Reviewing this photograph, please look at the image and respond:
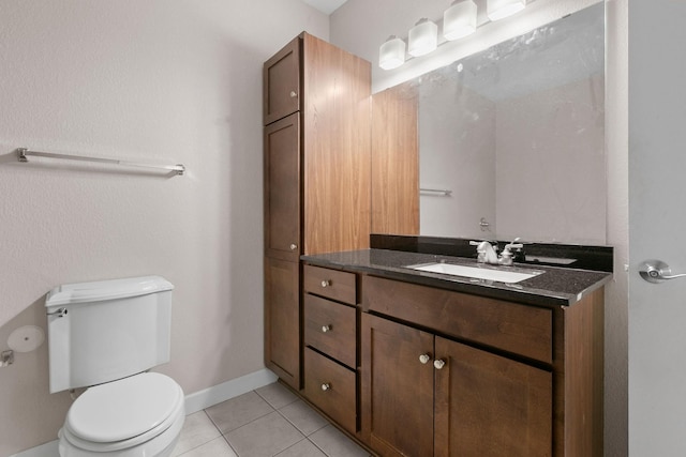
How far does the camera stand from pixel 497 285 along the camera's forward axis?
97cm

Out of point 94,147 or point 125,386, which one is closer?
point 125,386

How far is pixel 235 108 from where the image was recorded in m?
1.95

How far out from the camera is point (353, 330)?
1.44 metres

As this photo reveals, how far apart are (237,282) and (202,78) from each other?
1.20m

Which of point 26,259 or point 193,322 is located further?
point 193,322

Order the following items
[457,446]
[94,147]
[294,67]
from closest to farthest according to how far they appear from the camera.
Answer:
[457,446], [94,147], [294,67]

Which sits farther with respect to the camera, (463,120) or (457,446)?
(463,120)

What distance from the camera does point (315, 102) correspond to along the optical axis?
182 centimetres

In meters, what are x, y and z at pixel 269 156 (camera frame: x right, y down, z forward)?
(-0.46, -0.45, 2.03)

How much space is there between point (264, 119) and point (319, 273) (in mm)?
1088

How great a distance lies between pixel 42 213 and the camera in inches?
55.4

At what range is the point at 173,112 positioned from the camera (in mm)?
1729

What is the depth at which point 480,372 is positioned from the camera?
987 millimetres

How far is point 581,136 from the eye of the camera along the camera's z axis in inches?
49.8

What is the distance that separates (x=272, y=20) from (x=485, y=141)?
1.56 meters

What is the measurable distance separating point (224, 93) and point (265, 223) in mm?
808

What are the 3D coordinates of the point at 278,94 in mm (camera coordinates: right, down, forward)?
(-391, -807, 1940)

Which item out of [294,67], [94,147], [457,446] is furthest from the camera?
[294,67]

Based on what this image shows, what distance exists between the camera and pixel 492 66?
1.53 meters

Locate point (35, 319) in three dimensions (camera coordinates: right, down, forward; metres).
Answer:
(-1.33, 0.40, 1.40)

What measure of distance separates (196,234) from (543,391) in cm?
171

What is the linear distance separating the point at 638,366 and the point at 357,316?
93 centimetres
